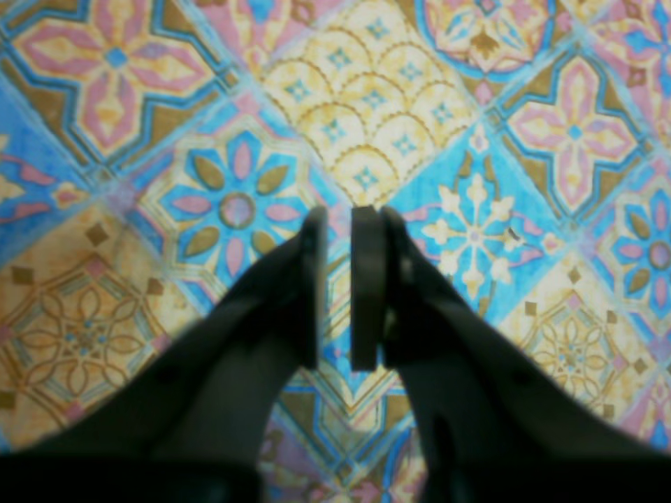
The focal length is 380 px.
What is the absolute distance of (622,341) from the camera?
21.2 centimetres

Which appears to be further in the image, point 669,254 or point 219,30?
point 669,254

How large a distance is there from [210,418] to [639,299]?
0.254m

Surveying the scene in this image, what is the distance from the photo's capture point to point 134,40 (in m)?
0.181

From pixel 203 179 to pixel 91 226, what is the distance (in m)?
0.053

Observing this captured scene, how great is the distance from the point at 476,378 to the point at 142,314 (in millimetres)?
158

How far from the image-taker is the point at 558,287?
209 millimetres

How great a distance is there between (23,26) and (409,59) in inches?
7.16

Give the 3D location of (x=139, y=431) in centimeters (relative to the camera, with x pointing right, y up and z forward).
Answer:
(-2.7, -2.5, 5.3)

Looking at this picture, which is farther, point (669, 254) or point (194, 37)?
point (669, 254)

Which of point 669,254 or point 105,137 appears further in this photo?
point 669,254

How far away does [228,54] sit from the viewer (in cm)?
18.8

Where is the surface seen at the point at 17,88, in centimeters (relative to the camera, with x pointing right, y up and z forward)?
(-14.0, 7.2, 17.2)

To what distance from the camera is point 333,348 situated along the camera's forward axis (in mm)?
186

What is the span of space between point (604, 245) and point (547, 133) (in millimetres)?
74

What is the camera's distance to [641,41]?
0.229 m

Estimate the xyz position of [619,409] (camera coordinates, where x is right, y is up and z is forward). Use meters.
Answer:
(0.163, -0.090, 0.208)

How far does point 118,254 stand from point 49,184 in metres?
0.042

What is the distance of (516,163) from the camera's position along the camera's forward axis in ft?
0.690

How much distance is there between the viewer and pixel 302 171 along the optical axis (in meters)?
0.190

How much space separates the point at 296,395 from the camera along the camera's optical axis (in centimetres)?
18.2
